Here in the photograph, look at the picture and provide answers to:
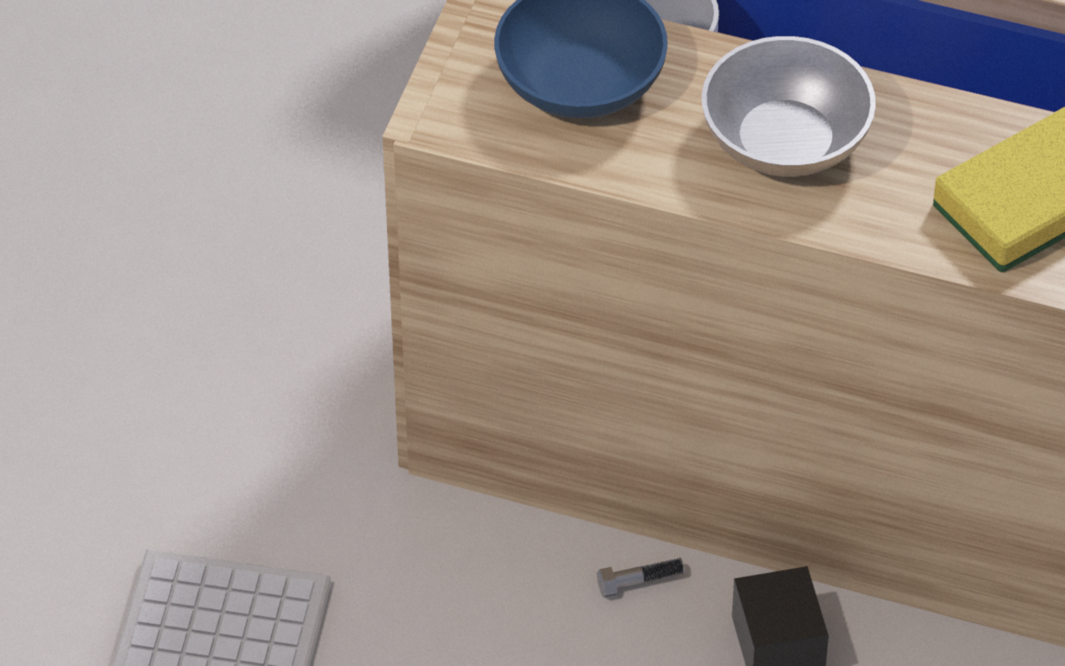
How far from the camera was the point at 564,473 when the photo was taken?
2.74 metres

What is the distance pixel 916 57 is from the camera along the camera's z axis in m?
2.70

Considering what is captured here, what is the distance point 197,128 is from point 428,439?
1.250ft

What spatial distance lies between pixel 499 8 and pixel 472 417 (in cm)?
29.7

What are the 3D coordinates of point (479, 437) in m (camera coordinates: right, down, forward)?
(-0.036, 0.072, 2.742)

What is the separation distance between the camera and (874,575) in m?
2.72

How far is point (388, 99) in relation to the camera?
3026mm

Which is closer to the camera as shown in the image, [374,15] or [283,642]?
[283,642]

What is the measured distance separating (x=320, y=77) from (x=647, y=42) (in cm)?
53.5

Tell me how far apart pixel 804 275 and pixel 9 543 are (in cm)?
62.5

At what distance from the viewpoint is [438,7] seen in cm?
308.7

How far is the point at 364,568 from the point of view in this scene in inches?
108.32

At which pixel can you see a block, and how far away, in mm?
(780, 619), 2667 mm

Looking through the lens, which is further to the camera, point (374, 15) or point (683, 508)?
point (374, 15)

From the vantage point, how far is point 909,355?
252.5cm

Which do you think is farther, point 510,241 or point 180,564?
point 180,564

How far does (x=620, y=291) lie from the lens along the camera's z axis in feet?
8.43

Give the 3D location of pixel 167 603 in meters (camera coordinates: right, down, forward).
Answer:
(-0.249, 0.184, 2.716)
